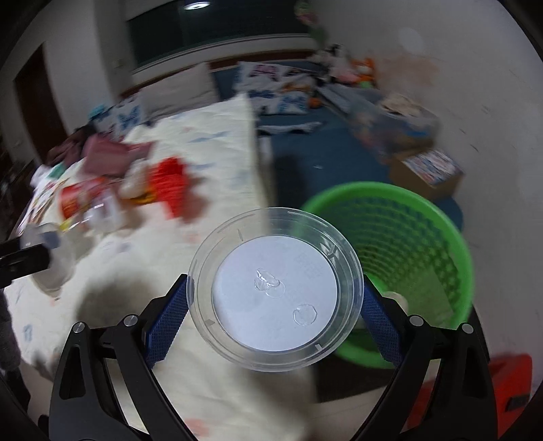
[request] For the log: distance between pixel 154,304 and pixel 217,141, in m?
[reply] 0.360
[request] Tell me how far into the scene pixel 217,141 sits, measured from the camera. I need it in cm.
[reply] 38.0
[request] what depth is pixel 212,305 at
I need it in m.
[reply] 0.107
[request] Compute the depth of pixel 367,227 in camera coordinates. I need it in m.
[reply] 0.356
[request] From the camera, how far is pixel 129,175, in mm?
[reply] 243
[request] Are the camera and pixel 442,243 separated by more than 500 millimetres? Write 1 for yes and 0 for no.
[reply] 0
